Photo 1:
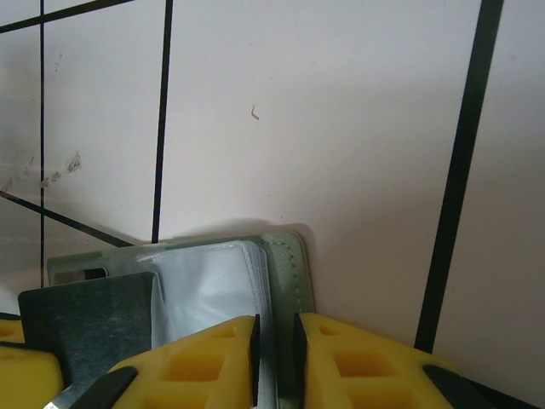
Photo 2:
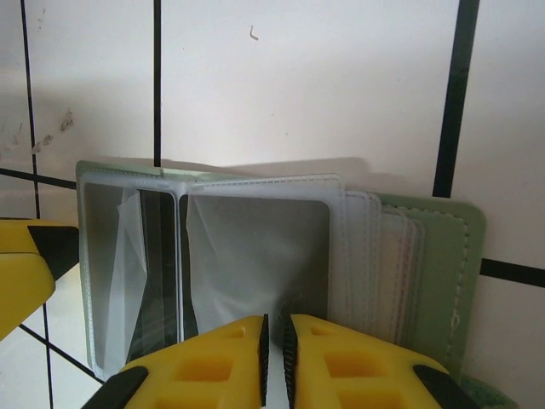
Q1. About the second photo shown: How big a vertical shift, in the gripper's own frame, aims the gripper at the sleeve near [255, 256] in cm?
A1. up by 1.3 cm

